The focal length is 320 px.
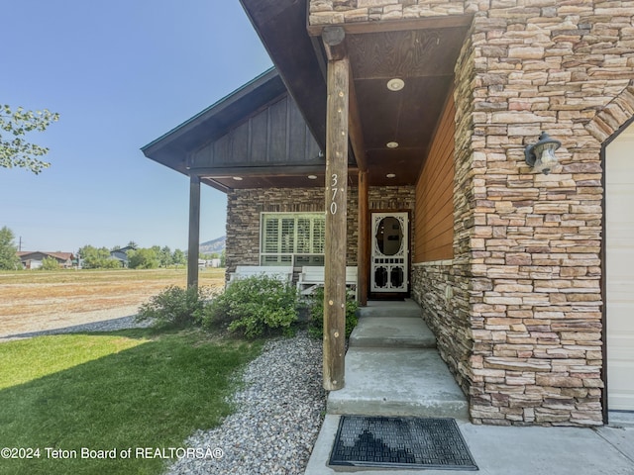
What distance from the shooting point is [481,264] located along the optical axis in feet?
7.59

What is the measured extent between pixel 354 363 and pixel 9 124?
327 inches

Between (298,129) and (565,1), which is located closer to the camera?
(565,1)

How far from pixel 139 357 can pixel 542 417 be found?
4236mm

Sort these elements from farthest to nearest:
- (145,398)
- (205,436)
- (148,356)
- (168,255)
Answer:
(168,255)
(148,356)
(145,398)
(205,436)

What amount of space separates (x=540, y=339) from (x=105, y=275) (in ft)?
82.7

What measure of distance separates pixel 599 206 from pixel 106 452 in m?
3.78

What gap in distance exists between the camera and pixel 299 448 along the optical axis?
2115mm

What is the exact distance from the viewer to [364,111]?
12.7 feet

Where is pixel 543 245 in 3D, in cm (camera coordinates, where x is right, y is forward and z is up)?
(163, 228, -6)

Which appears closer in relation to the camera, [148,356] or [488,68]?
[488,68]

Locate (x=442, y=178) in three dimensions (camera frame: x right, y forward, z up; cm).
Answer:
(149, 377, 70)

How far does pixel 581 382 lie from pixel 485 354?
0.65m

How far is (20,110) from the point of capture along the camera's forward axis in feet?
21.3

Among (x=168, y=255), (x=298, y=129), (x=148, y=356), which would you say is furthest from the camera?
(x=168, y=255)

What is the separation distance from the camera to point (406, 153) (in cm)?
520

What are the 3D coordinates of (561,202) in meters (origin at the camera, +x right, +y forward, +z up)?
(1.75, 2.27, 0.25)

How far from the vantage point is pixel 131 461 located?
1.99m

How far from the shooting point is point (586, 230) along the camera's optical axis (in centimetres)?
225

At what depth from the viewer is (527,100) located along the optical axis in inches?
91.8

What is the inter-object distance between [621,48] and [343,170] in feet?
7.08

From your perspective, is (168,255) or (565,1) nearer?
(565,1)

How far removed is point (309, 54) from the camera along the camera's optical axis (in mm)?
3098
